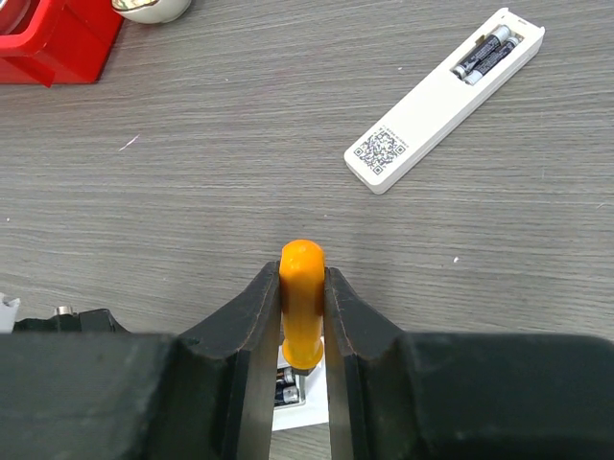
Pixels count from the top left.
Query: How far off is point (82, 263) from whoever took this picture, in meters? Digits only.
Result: 0.33
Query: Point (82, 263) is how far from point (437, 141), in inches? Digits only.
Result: 12
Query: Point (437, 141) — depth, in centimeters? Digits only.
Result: 25
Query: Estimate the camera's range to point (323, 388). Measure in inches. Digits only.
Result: 9
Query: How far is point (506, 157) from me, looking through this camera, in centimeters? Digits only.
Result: 24
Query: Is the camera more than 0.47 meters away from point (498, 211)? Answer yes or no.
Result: No.
